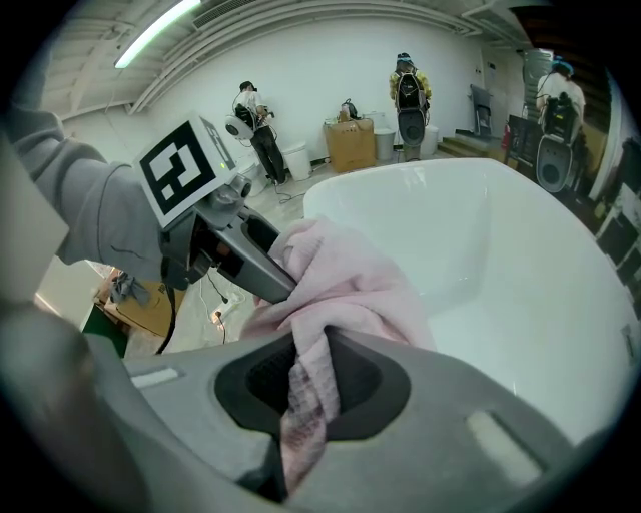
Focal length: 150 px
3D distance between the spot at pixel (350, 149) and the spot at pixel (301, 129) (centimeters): 105
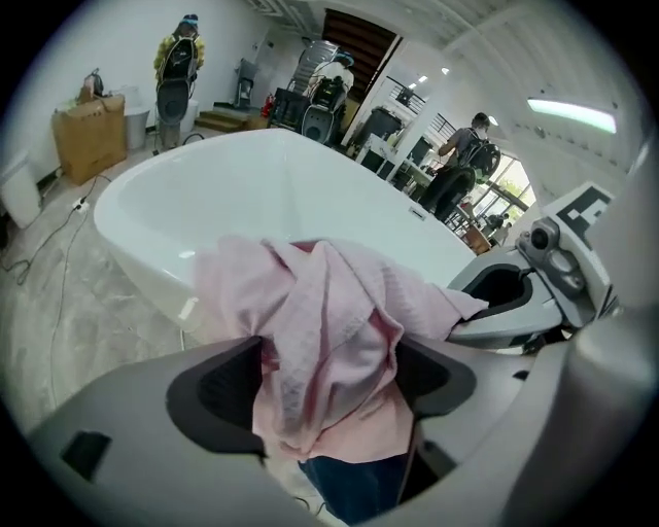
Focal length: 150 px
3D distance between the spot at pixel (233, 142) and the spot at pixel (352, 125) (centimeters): 286
